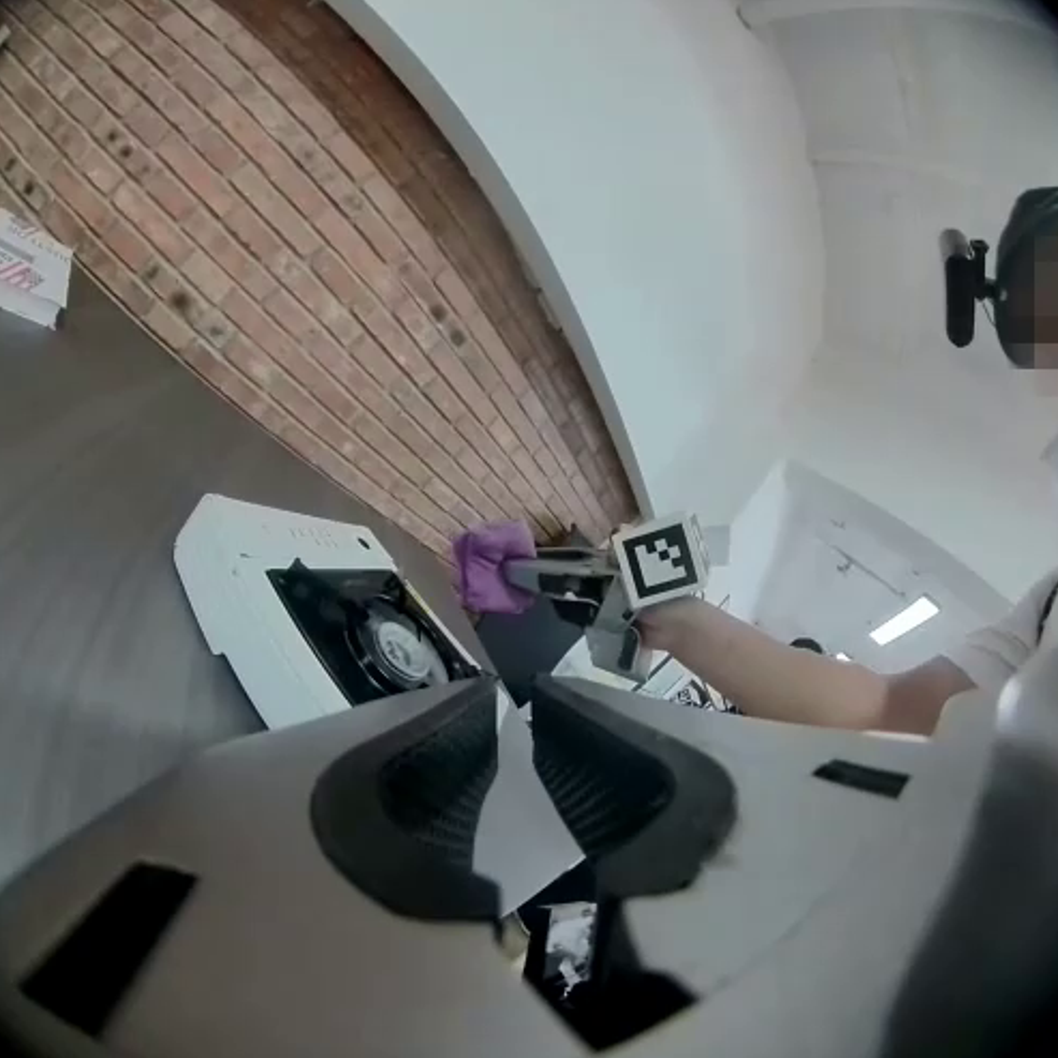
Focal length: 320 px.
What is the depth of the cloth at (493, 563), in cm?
34.5
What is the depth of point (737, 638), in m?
0.243
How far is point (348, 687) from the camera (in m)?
0.208
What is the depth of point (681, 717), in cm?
7.1
